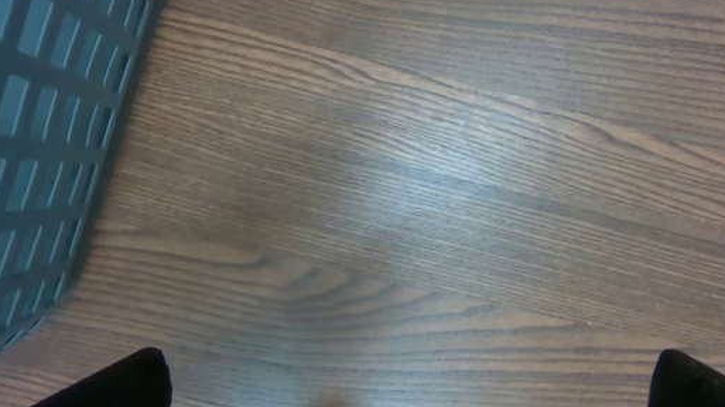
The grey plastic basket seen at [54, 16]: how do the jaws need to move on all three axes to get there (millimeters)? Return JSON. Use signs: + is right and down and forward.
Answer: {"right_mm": -154, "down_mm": -62, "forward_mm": 148}
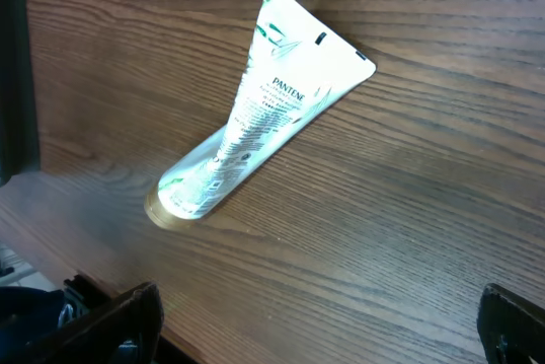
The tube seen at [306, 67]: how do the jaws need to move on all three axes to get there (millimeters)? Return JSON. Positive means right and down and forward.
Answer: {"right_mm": -8, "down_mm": -52, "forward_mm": 130}
